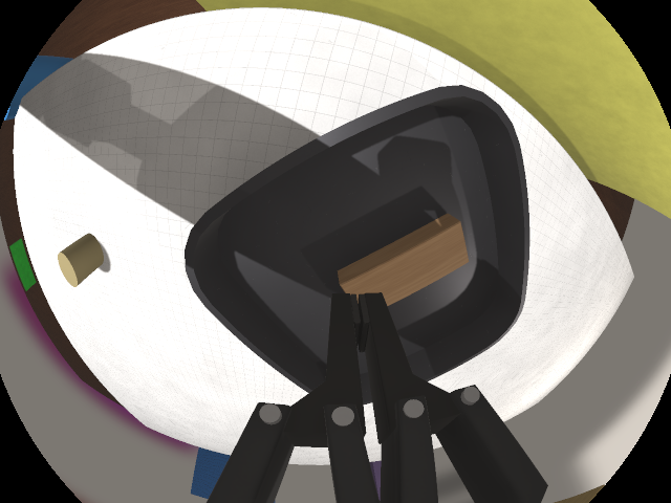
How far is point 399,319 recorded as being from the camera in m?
0.154

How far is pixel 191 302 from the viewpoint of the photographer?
0.138 m

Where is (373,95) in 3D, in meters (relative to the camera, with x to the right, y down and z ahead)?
(0.019, -0.077, 0.091)

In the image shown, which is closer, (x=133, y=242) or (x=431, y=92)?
(x=431, y=92)

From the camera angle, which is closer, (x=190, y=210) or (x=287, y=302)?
(x=190, y=210)

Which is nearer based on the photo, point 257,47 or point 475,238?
point 257,47

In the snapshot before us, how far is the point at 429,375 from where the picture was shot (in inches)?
5.97

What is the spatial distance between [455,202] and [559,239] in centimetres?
15.7

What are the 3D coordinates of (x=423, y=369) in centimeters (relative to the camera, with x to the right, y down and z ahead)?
(7.4, 10.0, 15.9)

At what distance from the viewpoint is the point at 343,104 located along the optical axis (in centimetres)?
9.2

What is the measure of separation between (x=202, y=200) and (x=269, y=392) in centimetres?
20.2

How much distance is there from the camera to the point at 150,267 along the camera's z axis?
122mm

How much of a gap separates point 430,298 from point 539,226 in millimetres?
121

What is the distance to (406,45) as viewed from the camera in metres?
0.077

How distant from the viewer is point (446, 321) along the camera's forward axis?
162mm

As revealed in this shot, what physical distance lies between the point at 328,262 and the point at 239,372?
0.497 feet

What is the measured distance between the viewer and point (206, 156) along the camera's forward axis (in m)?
0.097
